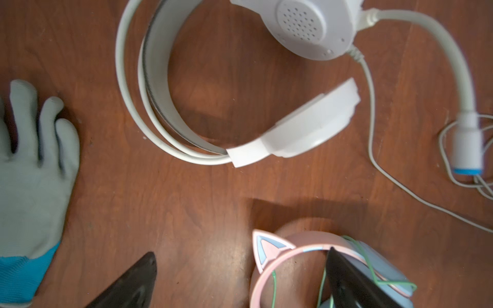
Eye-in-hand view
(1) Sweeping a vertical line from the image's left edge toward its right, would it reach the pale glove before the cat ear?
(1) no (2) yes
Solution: (2) yes
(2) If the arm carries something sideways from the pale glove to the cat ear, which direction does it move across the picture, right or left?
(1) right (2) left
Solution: (1) right
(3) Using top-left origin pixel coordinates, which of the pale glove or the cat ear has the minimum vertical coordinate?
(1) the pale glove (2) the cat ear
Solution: (1) the pale glove
